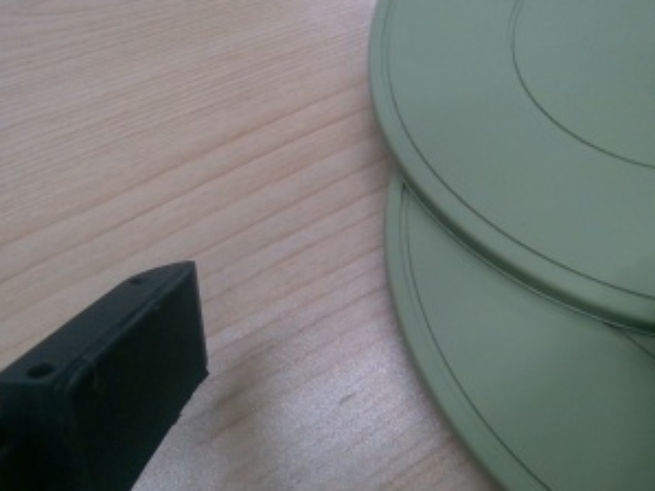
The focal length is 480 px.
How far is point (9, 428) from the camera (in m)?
0.06
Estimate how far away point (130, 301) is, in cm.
7.2
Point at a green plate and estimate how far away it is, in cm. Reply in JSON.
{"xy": [592, 441], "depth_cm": 8.4}
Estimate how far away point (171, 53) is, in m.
0.16
